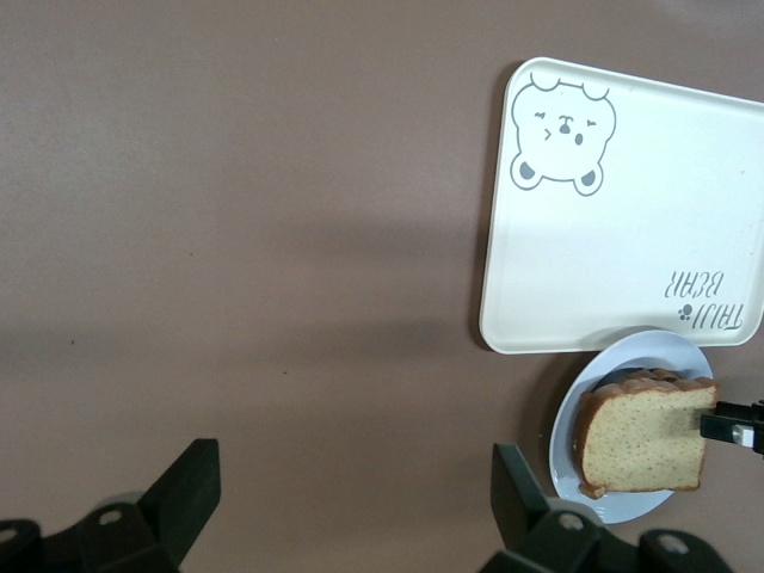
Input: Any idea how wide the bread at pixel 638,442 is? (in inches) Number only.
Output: 4.9
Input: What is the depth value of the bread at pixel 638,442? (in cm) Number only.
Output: 44.5
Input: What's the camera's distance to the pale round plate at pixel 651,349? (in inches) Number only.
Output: 18.9
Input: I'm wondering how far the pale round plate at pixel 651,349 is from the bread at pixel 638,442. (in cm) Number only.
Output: 9.9
